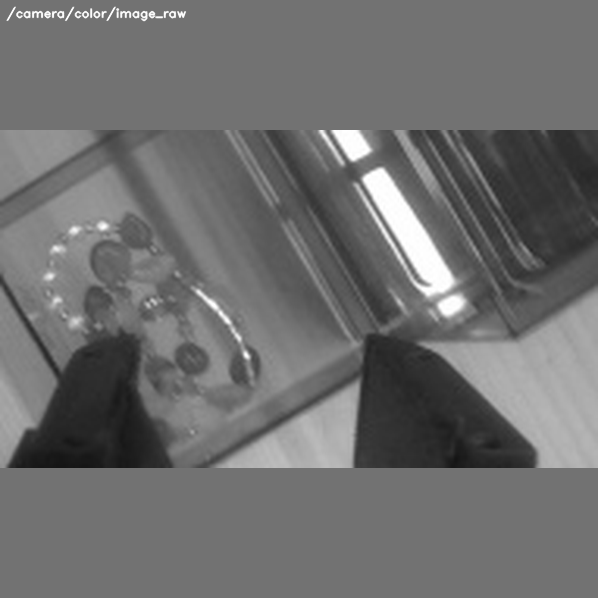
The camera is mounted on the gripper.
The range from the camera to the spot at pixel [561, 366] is 26.5 centimeters.
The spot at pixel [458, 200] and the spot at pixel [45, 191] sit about 14.4 centimeters from each other.
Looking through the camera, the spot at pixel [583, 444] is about 26.5 centimeters away.
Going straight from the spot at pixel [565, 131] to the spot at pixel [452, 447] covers 10.2 centimeters.
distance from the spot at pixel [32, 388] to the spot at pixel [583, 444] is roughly 19.9 centimeters
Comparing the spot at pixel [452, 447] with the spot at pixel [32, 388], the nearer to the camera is the spot at pixel [452, 447].
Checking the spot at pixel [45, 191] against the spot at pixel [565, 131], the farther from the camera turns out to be the spot at pixel [45, 191].
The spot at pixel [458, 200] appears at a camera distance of 14.8 centimeters.
